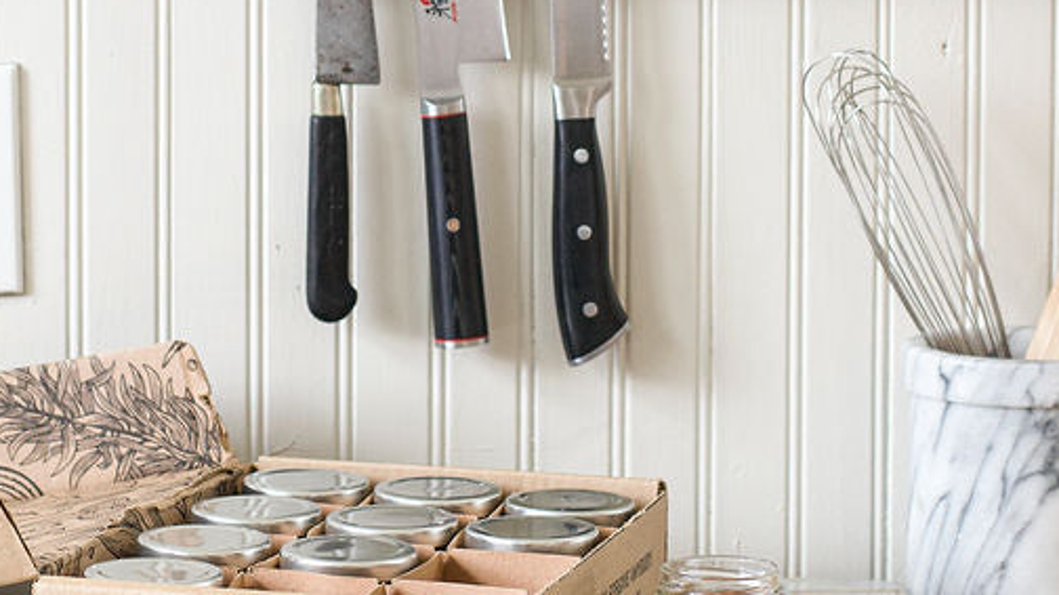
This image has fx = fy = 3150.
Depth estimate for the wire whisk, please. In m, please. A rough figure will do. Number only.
1.5
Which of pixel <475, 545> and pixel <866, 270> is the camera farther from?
pixel <866, 270>
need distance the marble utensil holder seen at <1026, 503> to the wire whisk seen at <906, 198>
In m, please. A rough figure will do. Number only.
0.2
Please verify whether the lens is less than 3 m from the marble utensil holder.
yes
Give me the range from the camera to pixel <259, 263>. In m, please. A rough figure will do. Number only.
1.5
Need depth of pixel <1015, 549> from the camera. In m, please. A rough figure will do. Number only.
1.4
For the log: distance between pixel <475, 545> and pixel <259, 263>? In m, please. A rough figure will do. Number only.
0.3
